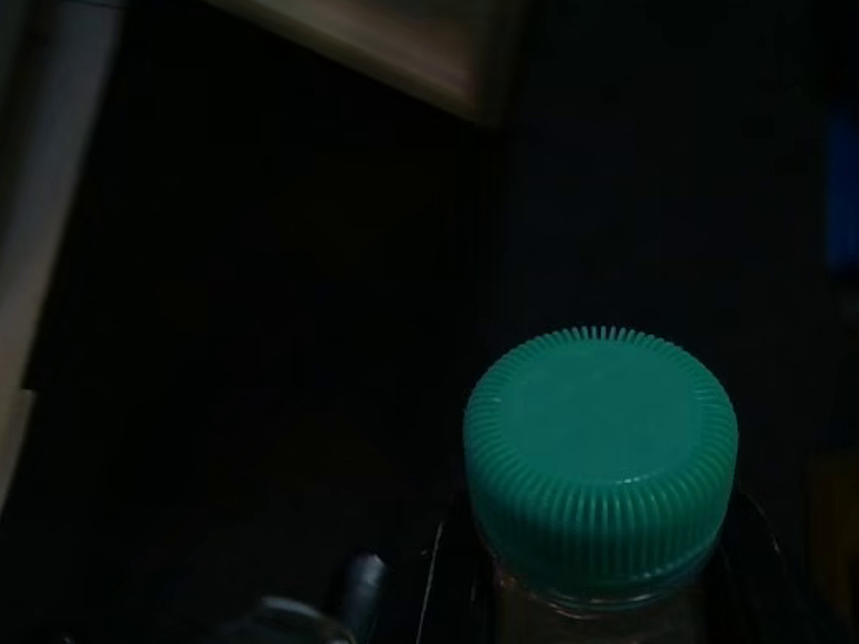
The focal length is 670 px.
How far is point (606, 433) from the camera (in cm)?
6.7
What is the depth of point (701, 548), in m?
0.07
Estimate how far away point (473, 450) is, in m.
0.07
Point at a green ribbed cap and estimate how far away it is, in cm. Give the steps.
Position in the image: (603, 431)
Opposite edges: (466, 463), (734, 463)
Apparent span = 734 - 466 = 268 px
Real span: about 2.7 cm
Distance from the camera = focal length * real span / apparent span = 670 * 2.7 / 268 = 6.8 cm
